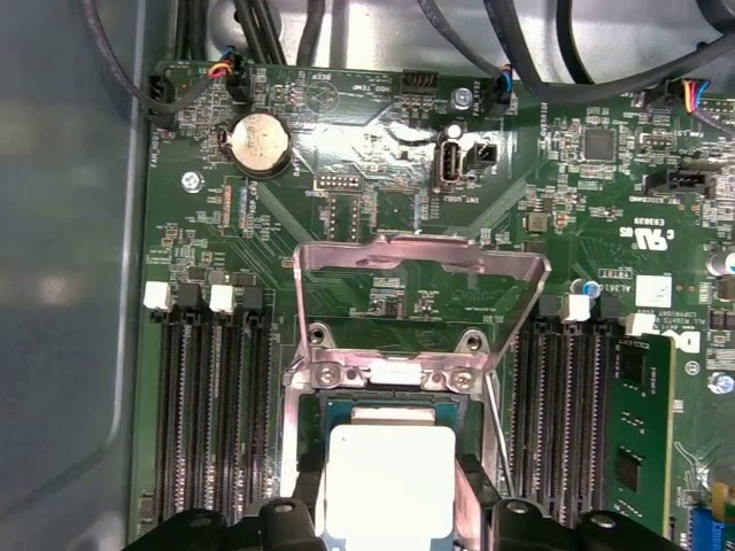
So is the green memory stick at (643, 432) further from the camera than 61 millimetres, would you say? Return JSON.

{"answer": true}

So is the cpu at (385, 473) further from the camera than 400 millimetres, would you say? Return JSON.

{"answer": false}

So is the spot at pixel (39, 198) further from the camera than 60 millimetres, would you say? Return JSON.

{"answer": true}

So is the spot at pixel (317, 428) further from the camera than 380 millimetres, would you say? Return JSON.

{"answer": false}

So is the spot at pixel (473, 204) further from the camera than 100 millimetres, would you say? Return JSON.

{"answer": true}

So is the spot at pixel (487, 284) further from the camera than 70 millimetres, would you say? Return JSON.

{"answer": true}

